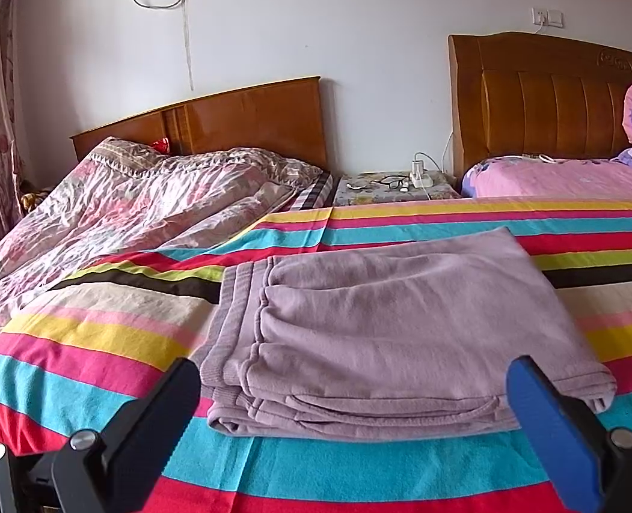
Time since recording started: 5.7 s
### What's the depth of the rumpled floral quilt seen at (86, 235) in this frame? Use feet. Answer in a sentence.
The image puts the rumpled floral quilt seen at (86, 235) at a depth of 4.3 feet.

### Looking at this photo, is the bright striped cloth seen at (295, 492) or the nightstand seen at (392, 184) farther from where the picture was taken? Answer in a sentence.
Given the bright striped cloth seen at (295, 492) and the nightstand seen at (392, 184), the farther one from the lens is the nightstand.

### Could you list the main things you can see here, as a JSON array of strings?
["garment", "striped cloth", "beds", "wooden headboards", "quilt", "nightstand", "power strip", "cables", "wall socket", "curtain", "gripper fingers"]

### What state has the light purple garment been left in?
folded

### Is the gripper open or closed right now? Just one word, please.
open

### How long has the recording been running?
5.7 s

